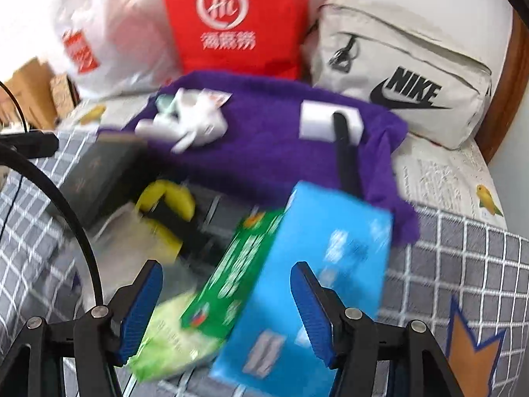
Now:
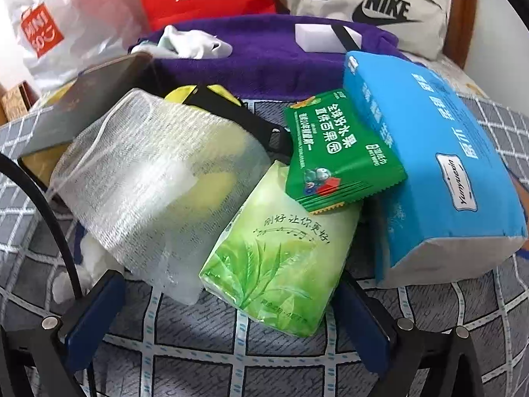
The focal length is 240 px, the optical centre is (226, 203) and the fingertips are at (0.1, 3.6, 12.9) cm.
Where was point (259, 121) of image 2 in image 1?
[199, 236]
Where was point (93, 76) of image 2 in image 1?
[101, 154]
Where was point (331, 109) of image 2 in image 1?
[256, 241]
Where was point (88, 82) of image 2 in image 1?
[95, 161]
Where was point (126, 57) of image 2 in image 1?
[126, 140]
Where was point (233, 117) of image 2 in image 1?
[180, 233]
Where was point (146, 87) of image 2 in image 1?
[134, 177]
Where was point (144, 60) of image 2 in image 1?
[137, 150]
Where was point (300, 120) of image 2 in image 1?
[231, 247]
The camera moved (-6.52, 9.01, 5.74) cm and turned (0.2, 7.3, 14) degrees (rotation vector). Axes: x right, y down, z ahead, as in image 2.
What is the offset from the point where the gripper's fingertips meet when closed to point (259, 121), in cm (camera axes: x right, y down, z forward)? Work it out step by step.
Same point in image 1: (199, 236)
Lens distortion: small
Corrected for the turn = (199, 236) rotated by (-0.2, -7.3, -14) degrees = (177, 247)
Parallax in y = 247 - 121 = 126 px
Pixels from centre = 247 - 203 = 44 px
Depth = (focal length * move down - pixels from centre * move ahead) / parallax = (240 * 9.01 - 44 * 5.74) / 126 = (2162.4 - 252.56) / 126 = 1909.84 / 126 = 15.2 cm
Right of the camera ~ 2.2 cm
Down from the camera ~ -5.4 cm
Offset = (right, down, depth) - fingertips = (2.2, -5.4, 15.2) - (0.1, 3.6, 12.9) = (2.1, -9.0, 2.3) cm
Between the fingers? no
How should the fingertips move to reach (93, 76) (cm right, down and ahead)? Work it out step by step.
Same point in image 1: (101, 154)
Lens distortion: too large to triangulate
Depth ~ 15.7 cm
Right of the camera ~ -11.1 cm
Down from the camera ~ -10.6 cm
Offset = (right, down, depth) - fingertips = (-11.1, -10.6, 15.7) - (0.1, 3.6, 12.9) = (-11.2, -14.2, 2.8) cm
Between the fingers? no
